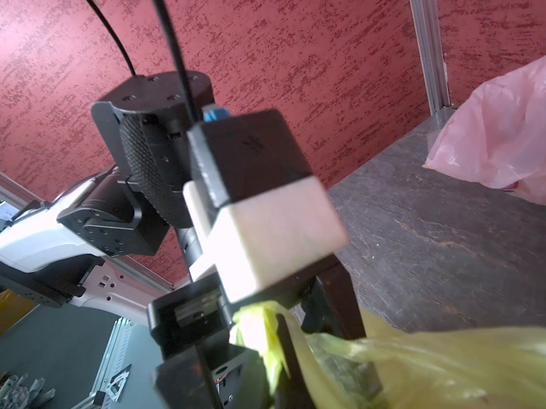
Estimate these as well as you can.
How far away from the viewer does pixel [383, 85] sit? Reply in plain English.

Looks like 62.2 centimeters.

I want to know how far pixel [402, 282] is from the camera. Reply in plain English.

43.1 centimeters, roughly.

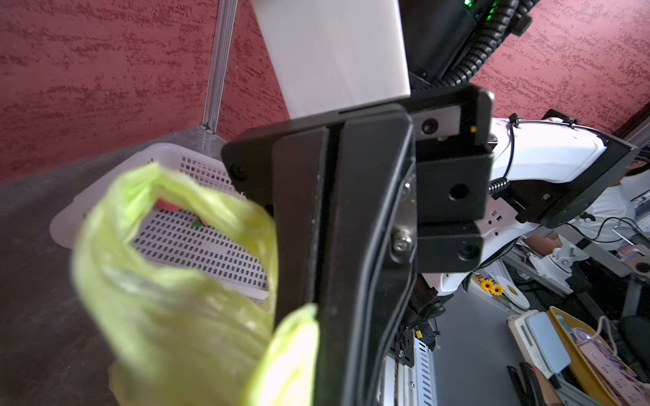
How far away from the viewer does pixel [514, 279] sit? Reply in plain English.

Looks like 106.4 centimeters.

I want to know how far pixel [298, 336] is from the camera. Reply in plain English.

4.4 centimeters, roughly.

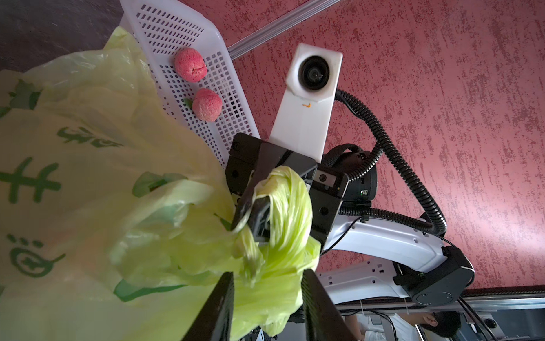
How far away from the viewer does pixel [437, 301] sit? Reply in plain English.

Looks like 30.6 centimeters.

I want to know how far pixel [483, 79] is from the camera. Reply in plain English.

58.5 centimeters, roughly.

